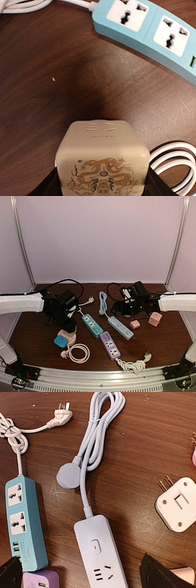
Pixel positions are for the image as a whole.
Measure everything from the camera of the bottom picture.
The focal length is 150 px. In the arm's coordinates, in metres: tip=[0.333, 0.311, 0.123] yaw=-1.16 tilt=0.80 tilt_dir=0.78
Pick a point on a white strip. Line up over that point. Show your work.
White strip: at (100, 559)
Spot straight below the gripper: (105, 552)
Error right in the image: about -0.007 m
Error up in the image: about -0.008 m
Image right, in the arm's axes = (cos(yaw), sin(yaw)) = (cos(-1.16), sin(-1.16)) = (0.399, -0.917)
Image up, in the arm's axes = (-sin(yaw), cos(yaw)) = (0.917, 0.399)
Move = error right * image right + error up * image up = -0.007 * (0.399, -0.917) + (-0.008) * (0.917, 0.399) = (-0.010, 0.003) m
New position = tip + move = (0.333, 0.311) + (-0.010, 0.003) = (0.323, 0.314) m
Length of the move = sqrt((-0.010)^2 + 0.003^2) = 0.010 m
Lined up before moving (within 0.02 m)? 0.010 < 0.02, so yes
